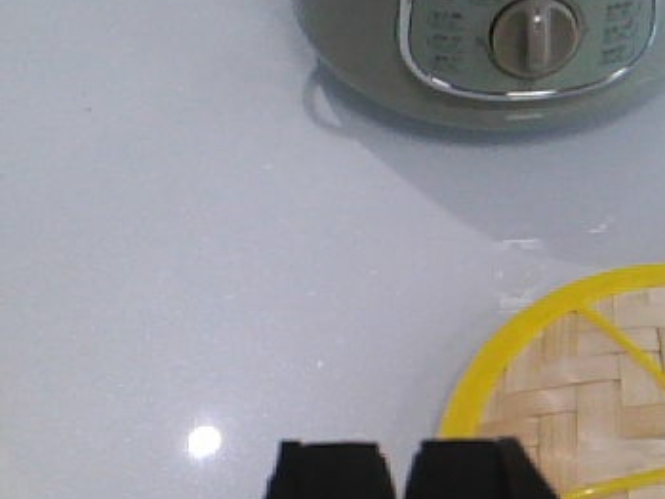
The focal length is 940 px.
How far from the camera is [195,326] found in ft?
1.456

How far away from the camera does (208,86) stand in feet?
1.832

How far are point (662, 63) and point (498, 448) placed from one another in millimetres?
396

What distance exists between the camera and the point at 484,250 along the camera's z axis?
458mm

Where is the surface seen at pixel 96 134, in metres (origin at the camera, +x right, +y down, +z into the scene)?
(-0.132, -0.065, 0.539)

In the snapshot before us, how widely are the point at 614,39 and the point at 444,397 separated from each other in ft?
0.604

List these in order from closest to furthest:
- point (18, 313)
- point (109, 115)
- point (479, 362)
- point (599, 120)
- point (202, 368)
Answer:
point (479, 362), point (202, 368), point (18, 313), point (599, 120), point (109, 115)

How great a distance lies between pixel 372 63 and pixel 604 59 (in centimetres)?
11.5

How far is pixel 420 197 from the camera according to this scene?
48.6cm

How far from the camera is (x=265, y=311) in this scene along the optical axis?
0.446 m

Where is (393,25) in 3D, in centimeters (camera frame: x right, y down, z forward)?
(2.9, -10.7, 44.8)

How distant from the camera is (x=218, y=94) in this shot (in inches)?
21.80

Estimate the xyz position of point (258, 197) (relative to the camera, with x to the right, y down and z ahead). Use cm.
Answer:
(-3.9, -2.8, 49.6)

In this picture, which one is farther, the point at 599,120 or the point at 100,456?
the point at 599,120

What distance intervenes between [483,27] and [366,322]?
146mm

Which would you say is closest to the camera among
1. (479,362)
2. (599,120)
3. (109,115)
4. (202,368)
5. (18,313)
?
(479,362)

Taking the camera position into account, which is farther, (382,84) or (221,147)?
(221,147)

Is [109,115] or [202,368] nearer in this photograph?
[202,368]

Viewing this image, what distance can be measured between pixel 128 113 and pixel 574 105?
0.827 ft

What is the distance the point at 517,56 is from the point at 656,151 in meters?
0.114

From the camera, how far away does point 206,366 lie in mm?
429

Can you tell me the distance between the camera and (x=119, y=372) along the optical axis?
16.95 inches

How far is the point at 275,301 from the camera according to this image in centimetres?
44.9
